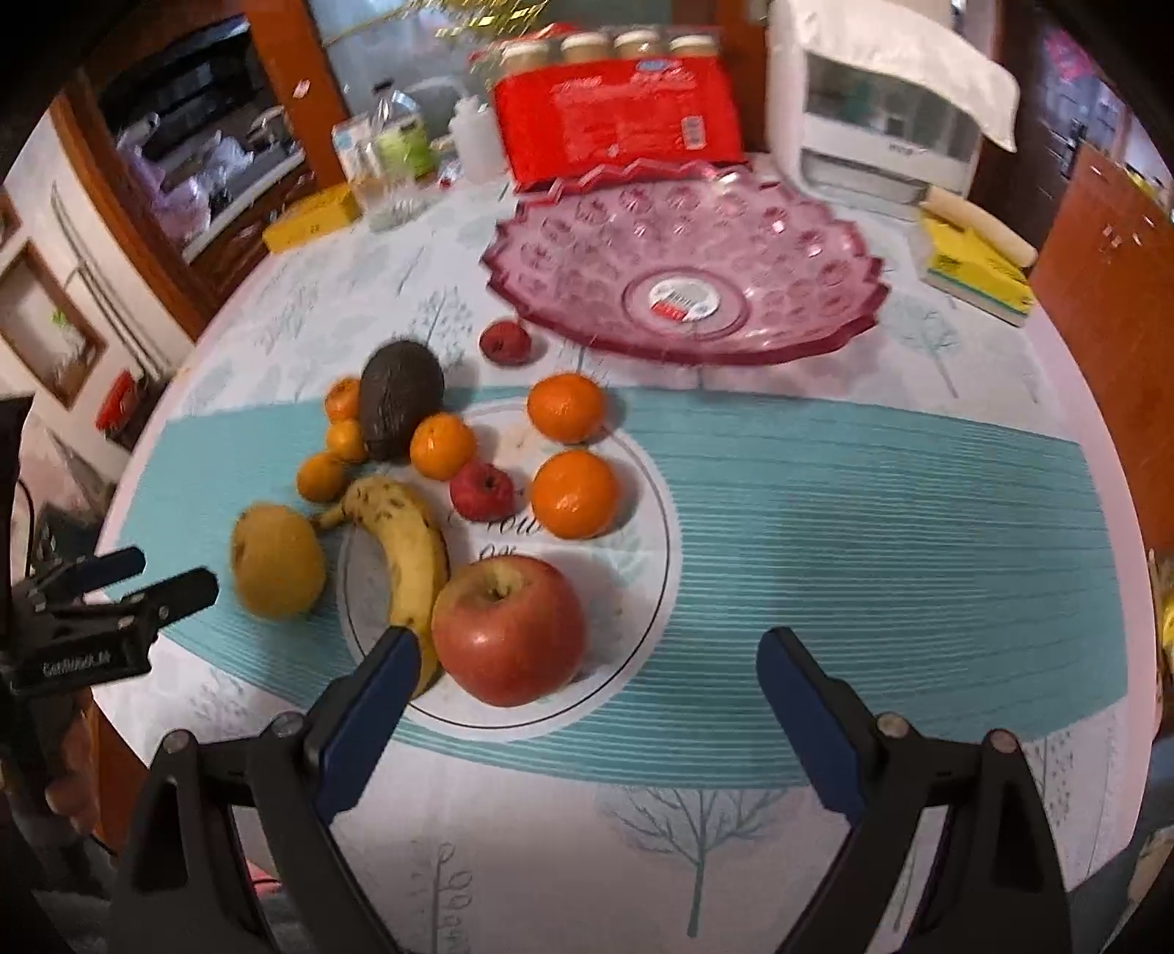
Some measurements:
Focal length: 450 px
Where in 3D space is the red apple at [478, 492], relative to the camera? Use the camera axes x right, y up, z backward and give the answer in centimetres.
(-5.7, 0.7, -22.8)
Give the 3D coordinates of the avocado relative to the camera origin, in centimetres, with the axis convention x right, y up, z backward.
(-11.3, 7.2, -24.9)
